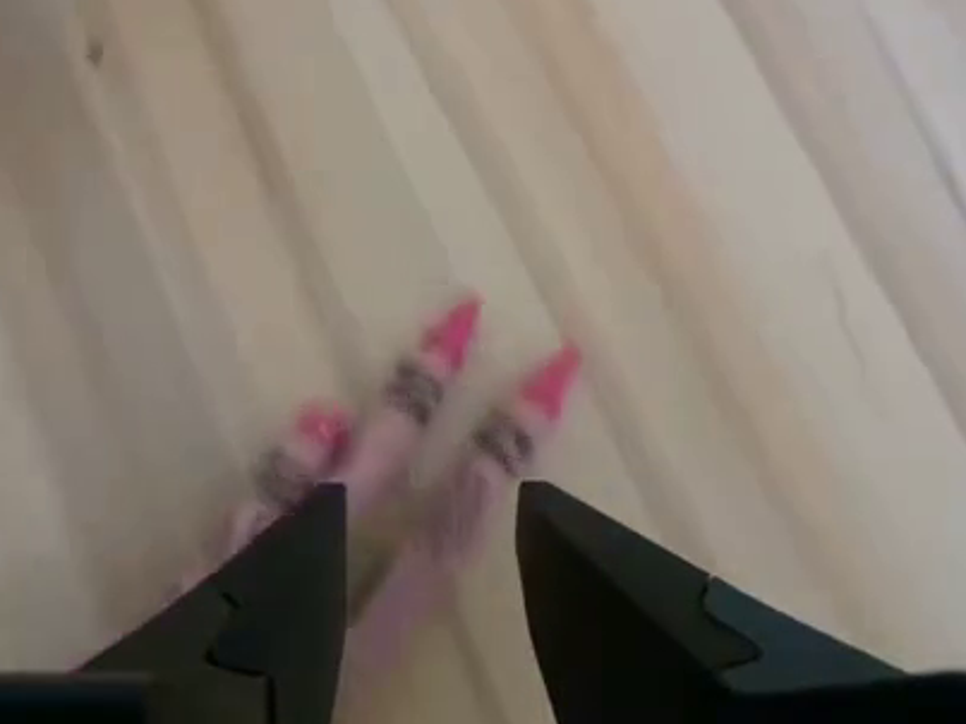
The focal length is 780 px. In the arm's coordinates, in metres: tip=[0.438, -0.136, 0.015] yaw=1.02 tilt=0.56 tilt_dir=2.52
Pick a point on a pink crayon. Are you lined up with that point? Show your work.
Pink crayon: pixel (518, 427)
Where the gripper would land: (431, 513)
Gap right in the image ≈ 0.014 m
Gap up in the image ≈ 0.013 m
Image right, in the arm's axes = (cos(yaw), sin(yaw)) = (cos(1.02), sin(1.02)) = (0.523, 0.852)
Image up, in the arm's axes = (-sin(yaw), cos(yaw)) = (-0.852, 0.523)
Move = gap right × image right + gap up × image up = 0.014 × (0.523, 0.852) + 0.013 × (-0.852, 0.523) = (-0.004, 0.019) m
Goal = tip + move = (0.438, -0.136) + (-0.004, 0.019) = (0.434, -0.117) m
Length of the move = √((-0.004)² + 0.019²) = 0.019 m
Lined up (within 0.02 m)? 0.019 < 0.02, so yes
